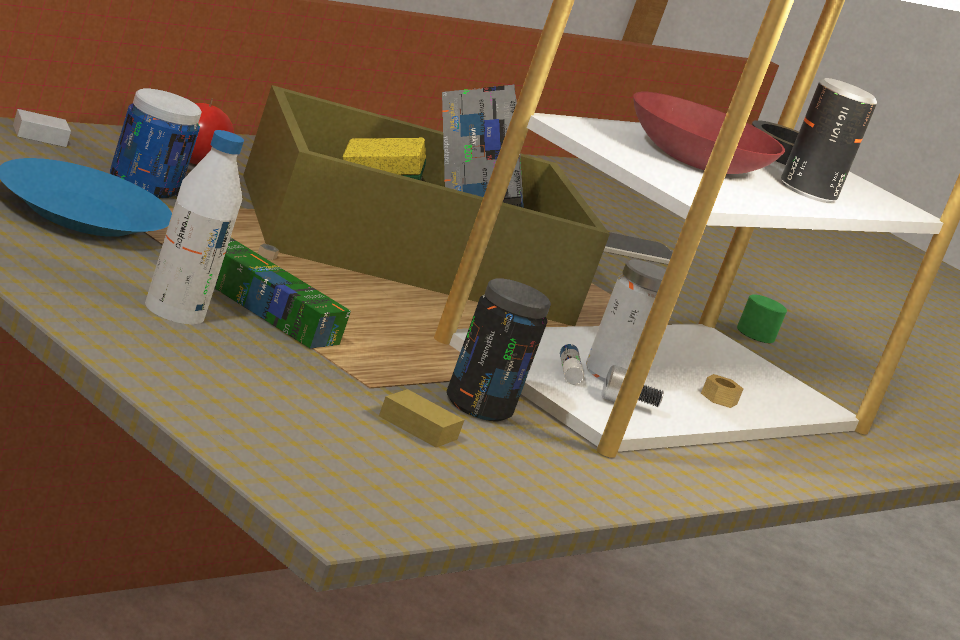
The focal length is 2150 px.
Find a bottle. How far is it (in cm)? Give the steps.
Location: (198, 234)
Opposite edges: (171, 320), (230, 132)
Span in the image = sqrt((230 - 171)^2 + (320 - 132)^2) = 197 px
Real span: about 19.6 cm
Distance = focal length * real span / span in the image = 2150 * 19.6 / 197 = 213.9 cm
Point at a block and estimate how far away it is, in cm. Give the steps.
Location: (421, 418)
Opposite edges: (385, 398), (457, 437)
Span in the image = sqrt((457 - 385)^2 + (437 - 398)^2) = 82 px
Real span: about 7.9 cm
Distance = focal length * real span / span in the image = 2150 * 7.9 / 82 = 207.1 cm
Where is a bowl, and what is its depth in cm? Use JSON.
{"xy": [702, 125], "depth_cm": 236.9}
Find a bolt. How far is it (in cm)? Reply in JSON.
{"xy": [616, 384], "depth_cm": 226.1}
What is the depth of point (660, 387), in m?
2.381
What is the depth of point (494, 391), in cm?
213.3
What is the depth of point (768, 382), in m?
2.532
